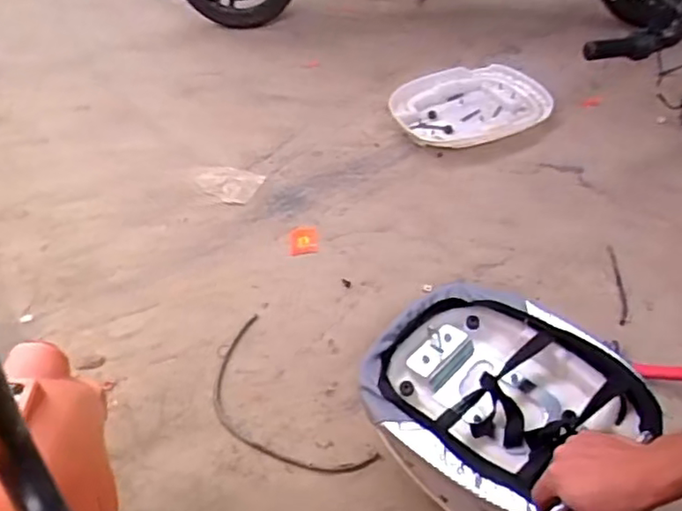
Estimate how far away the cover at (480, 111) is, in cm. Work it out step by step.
Edge pixels: (396, 122), (545, 89)
Actual size: about 35.9 cm
Size in pixels = sqrt((545 - 396)^2 + (122 - 89)^2) = 153 px
Focal length: about 620 px
Depth = focal length * actual size / size in pixels = 620 * 35.9 / 153 = 145.5 cm
